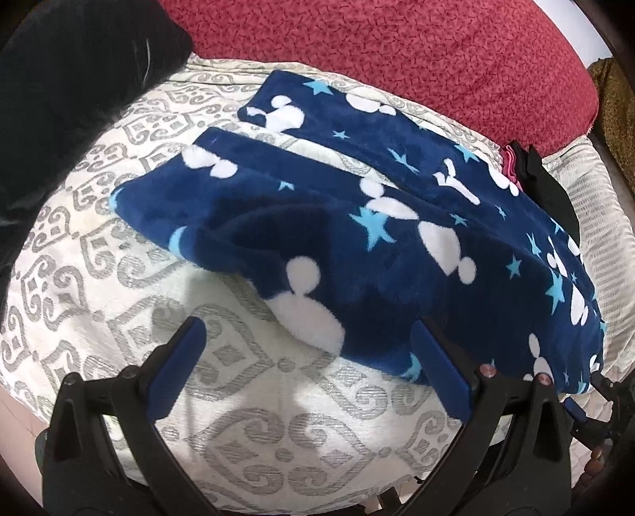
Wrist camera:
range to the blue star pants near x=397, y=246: 0.191 m
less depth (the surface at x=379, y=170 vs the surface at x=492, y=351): The surface at x=492, y=351
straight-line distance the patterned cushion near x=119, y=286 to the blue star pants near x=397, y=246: 0.220 m
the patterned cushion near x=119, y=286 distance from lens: 0.137 m
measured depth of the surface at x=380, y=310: 0.158 m
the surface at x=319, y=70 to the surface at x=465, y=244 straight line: 0.395 m
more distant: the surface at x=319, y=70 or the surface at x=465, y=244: The surface at x=319, y=70
